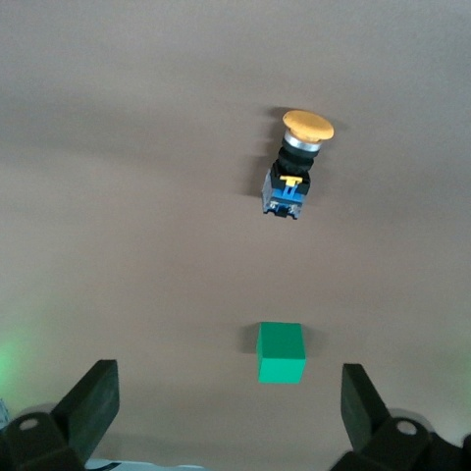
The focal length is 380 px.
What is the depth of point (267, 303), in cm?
43.0
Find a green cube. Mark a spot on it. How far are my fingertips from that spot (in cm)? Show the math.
Where the fingertips would meet: pixel (230, 383), depth ≈ 16.4 cm
Green cube: pixel (281, 348), depth ≈ 42.4 cm
Ahead = object depth − fingertip depth = 42.4 − 16.4 = 26.0 cm
Right of the fingertips ≈ 4.0 cm
Down from the fingertips ≈ 6.0 cm
Distance = √(ahead² + right² + down²) = √(26.0² + 4.0² + 6.0²) = 27.0 cm
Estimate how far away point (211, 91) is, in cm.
28.0
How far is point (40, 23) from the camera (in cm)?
25.0
